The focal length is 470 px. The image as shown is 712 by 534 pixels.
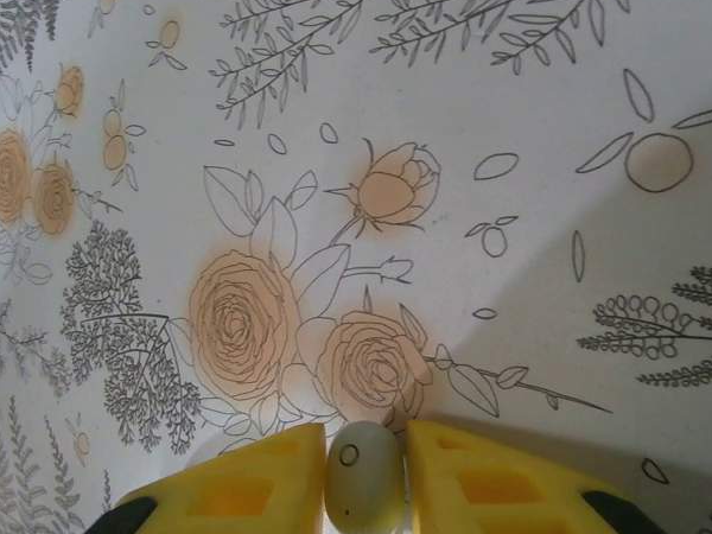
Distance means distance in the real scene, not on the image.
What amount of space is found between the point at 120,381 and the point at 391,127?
0.120 meters

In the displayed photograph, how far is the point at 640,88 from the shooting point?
73 millimetres

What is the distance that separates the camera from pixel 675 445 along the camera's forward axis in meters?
0.071

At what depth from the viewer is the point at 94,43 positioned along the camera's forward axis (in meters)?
0.159

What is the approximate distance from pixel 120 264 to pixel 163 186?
32 millimetres

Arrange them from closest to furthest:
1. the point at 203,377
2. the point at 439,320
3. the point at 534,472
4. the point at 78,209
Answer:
the point at 534,472 < the point at 439,320 < the point at 203,377 < the point at 78,209

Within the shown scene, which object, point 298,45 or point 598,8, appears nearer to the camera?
point 598,8

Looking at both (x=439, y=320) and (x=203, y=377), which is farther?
(x=203, y=377)

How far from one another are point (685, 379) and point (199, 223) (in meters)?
0.116

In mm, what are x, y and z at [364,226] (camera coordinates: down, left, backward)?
(-9, -2, -101)

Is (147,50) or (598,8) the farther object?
(147,50)

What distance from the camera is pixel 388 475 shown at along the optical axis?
0.087 metres

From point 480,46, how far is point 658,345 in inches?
2.41

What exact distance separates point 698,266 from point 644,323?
1.1 cm

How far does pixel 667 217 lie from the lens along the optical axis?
0.071 metres

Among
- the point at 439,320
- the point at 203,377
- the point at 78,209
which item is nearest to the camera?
the point at 439,320

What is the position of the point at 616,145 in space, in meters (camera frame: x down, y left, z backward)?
(-0.020, -0.043, -0.075)

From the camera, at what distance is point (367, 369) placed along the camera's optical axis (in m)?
0.101

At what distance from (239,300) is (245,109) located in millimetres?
50

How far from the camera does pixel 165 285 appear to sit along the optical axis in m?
0.138

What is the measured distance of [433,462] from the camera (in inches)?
2.84

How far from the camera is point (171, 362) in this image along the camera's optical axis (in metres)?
0.137

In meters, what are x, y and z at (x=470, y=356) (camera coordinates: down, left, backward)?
(0.017, -0.022, -0.088)
